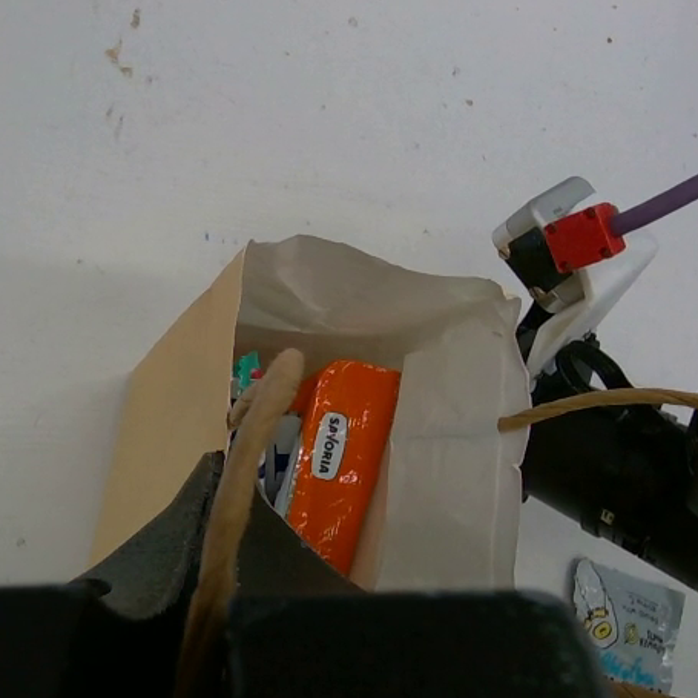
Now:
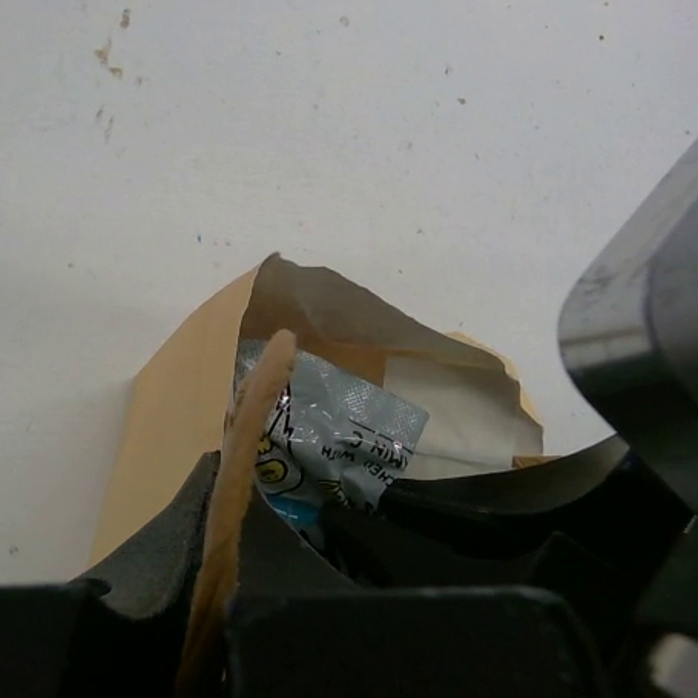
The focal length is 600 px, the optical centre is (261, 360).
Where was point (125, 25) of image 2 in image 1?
[135, 25]
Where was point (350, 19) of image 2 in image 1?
[359, 20]
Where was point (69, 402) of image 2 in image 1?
[77, 397]
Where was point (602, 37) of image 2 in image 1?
[610, 40]
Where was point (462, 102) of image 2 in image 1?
[469, 103]
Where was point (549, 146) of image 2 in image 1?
[556, 148]
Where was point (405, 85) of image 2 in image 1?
[413, 86]
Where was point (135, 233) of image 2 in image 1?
[144, 231]
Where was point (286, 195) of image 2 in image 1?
[293, 194]
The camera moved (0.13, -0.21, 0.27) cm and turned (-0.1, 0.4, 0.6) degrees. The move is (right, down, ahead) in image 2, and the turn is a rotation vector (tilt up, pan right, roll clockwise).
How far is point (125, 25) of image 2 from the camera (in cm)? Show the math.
In image 1: (135, 25)
Lens distortion: small
With the camera's turn undone = (135, 25) rotated by (0.1, -0.4, -0.6) degrees = (127, 24)
Shift in x = 127 − 125 = 2 px, too small to triangulate
Depth by eye ≈ 38.2 cm
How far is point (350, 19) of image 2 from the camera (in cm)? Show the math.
In image 1: (359, 20)
Lens distortion: small
With the camera's turn undone = (359, 20) rotated by (0.1, -0.4, -0.6) degrees = (351, 18)
Shift in x = 351 − 350 = 1 px, too small to triangulate
Depth by eye ≈ 44.4 cm
